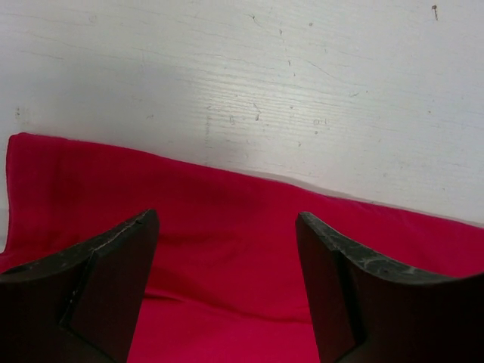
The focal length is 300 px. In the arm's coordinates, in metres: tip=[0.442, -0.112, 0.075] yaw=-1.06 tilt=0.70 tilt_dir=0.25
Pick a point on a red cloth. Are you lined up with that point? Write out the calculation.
Red cloth: pixel (225, 299)
Going straight down, the gripper lands at: (212, 193)
Error right in the picture: about 0.009 m
Error up in the picture: about -0.081 m
Picture right, in the arm's axes = (cos(yaw), sin(yaw)) = (cos(-1.06), sin(-1.06)) = (0.489, -0.872)
Picture up, in the arm's axes = (-sin(yaw), cos(yaw)) = (0.872, 0.489)
Move = error right * picture right + error up * picture up = 0.009 * (0.489, -0.872) + (-0.081) * (0.872, 0.489) = (-0.066, -0.047) m
New position = tip + move = (0.442, -0.112) + (-0.066, -0.047) = (0.376, -0.159) m
Distance to move = sqrt((-0.066)^2 + (-0.047)^2) = 0.081 m
Lined up (within 0.02 m)? 0.081 >= 0.02, so no
